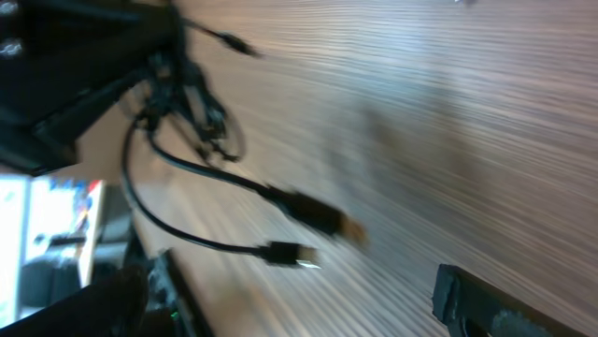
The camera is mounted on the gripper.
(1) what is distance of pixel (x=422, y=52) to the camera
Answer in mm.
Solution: Approx. 199mm
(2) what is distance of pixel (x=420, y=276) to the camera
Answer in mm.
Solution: Approx. 190mm
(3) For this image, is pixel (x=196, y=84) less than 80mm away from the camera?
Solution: No
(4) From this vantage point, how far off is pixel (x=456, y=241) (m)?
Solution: Approx. 0.176m
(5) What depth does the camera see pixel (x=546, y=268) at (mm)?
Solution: Approx. 144mm
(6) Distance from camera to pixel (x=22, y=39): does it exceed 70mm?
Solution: Yes
